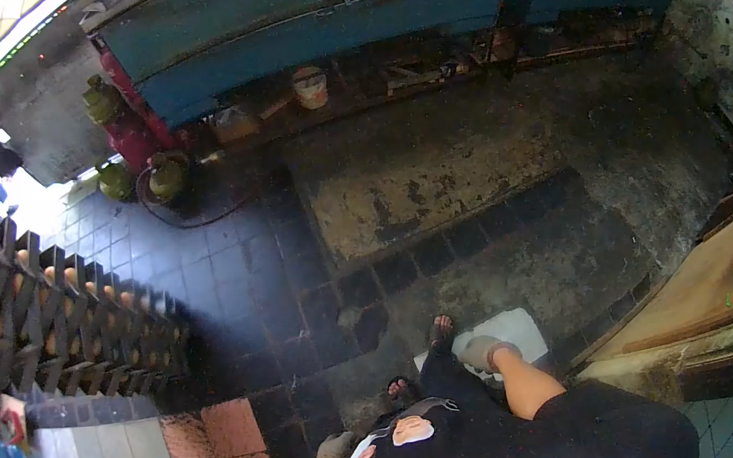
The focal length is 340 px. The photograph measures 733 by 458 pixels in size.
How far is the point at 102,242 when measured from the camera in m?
1.874

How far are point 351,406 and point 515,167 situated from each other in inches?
59.83

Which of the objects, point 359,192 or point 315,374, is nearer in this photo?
point 315,374

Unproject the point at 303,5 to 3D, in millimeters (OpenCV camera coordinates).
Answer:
(-283, -1027, 1316)

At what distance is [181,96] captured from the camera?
157.8 centimetres

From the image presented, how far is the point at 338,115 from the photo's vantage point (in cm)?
206.2

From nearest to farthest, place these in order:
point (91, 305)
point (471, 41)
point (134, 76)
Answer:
1. point (91, 305)
2. point (134, 76)
3. point (471, 41)

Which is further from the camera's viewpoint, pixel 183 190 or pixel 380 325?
pixel 183 190

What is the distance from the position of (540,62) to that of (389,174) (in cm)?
150.8

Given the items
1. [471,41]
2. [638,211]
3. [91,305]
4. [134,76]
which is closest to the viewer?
[91,305]

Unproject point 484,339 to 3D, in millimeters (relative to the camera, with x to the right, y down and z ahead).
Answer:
(271, 256, 725)

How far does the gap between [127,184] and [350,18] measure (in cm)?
176.0

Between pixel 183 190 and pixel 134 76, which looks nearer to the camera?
pixel 134 76

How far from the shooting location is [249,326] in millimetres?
1625

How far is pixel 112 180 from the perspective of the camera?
1.869 metres

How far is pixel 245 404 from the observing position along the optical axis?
56.63 inches

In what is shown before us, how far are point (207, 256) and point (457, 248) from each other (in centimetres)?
136.4

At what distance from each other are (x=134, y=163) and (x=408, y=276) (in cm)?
182.7

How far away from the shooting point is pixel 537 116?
1.974 m

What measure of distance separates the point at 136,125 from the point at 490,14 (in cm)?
229.6

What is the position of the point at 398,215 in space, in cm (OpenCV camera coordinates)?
(16.3, -6.9, 173.7)

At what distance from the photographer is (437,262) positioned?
5.362 feet

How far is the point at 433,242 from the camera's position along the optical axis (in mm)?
1667
